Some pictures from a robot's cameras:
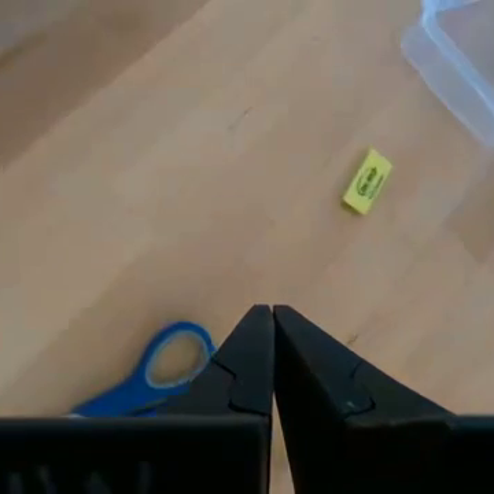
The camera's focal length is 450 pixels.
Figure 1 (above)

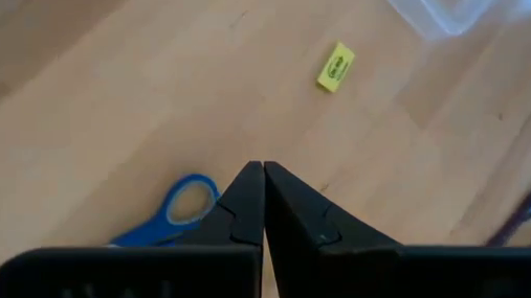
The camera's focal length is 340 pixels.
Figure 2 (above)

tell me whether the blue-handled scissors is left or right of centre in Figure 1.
left

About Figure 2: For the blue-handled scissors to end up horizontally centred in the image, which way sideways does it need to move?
right

